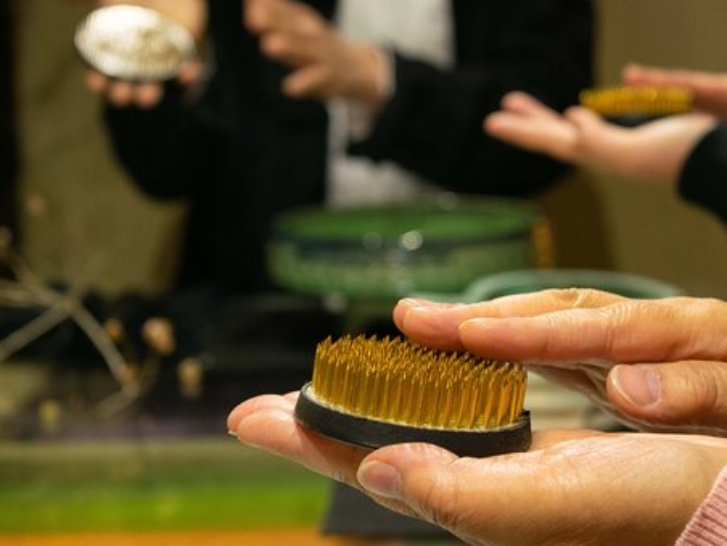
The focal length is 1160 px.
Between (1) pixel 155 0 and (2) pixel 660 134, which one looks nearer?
(2) pixel 660 134

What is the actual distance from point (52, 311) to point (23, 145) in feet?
2.34

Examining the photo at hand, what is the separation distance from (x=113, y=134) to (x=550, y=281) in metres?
0.78

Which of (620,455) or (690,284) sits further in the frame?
(690,284)

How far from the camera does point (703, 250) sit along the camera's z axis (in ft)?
4.77

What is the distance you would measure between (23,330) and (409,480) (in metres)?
0.73

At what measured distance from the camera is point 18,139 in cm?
169

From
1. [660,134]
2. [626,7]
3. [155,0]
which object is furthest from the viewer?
[626,7]

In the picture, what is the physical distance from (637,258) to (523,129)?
0.71 meters

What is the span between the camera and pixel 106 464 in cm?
80

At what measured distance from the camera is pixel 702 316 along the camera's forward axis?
46 centimetres

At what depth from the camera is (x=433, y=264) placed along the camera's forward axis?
1.00m

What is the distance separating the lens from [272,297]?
1.28 meters

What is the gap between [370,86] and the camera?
1288 mm

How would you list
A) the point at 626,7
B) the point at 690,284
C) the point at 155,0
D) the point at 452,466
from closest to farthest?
1. the point at 452,466
2. the point at 155,0
3. the point at 690,284
4. the point at 626,7

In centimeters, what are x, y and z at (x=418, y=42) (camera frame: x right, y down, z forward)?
(7, -30, 149)

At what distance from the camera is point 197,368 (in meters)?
0.98

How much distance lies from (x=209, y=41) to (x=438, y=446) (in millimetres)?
1164

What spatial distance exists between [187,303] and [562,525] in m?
0.80

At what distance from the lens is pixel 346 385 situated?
17.8 inches

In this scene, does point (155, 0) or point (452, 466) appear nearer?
point (452, 466)

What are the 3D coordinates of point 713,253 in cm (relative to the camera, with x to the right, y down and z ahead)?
(43, -2, 141)

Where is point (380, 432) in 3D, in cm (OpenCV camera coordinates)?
(1, 6, 43)
